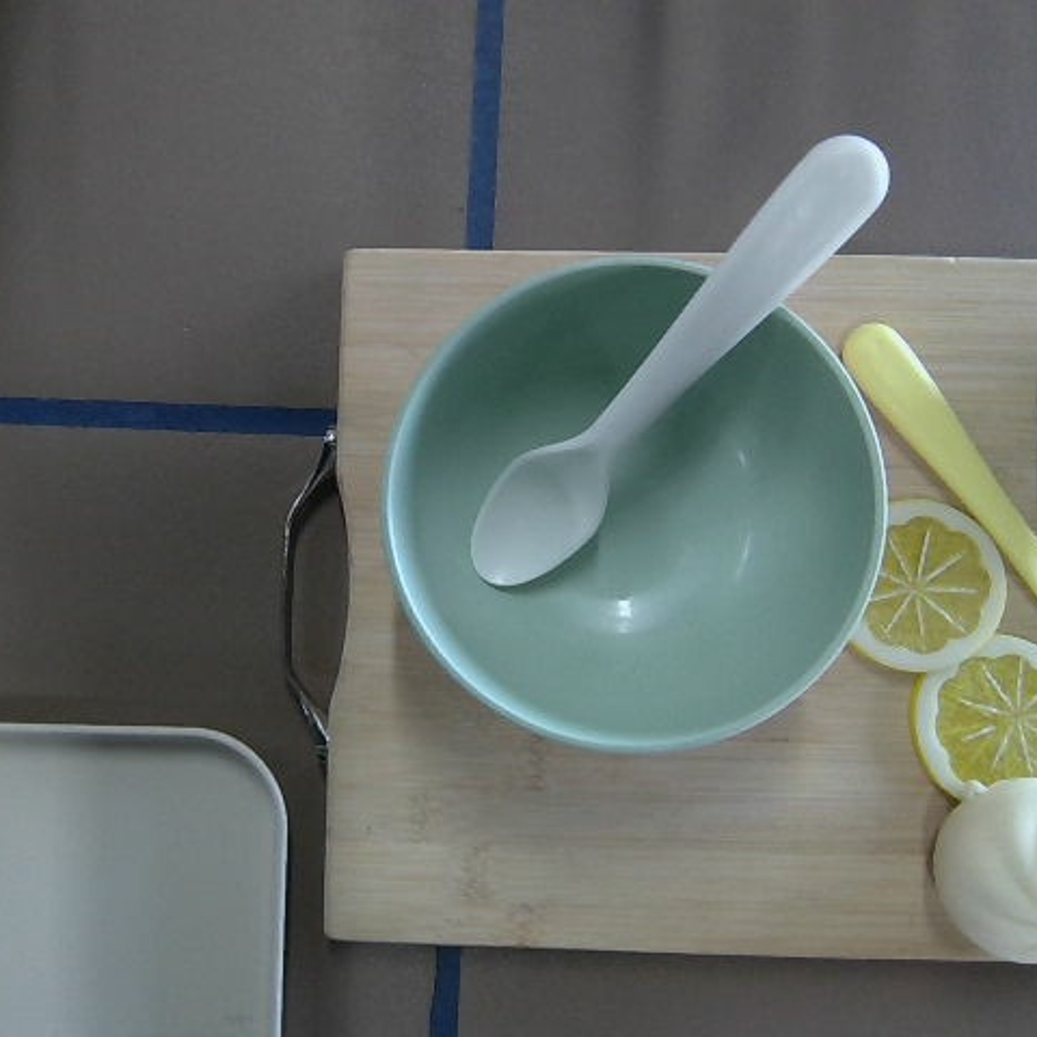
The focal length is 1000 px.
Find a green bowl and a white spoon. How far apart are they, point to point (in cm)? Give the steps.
Green bowl: at (709, 560), depth ≈ 31.6 cm
White spoon: at (688, 357), depth ≈ 27.8 cm
Offset in the image plane ≈ 6.1 cm
Depth offset = 31.6 - 27.8 = 3.8 cm
Total distance = sqrt(offset in the image plane^2 + depth offset^2) = sqrt(6.1^2 + 3.8^2) = 7.2 cm
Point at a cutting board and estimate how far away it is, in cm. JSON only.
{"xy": [599, 865], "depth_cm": 33.9}
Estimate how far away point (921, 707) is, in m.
0.340
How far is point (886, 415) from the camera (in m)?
0.344
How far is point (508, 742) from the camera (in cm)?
34.1
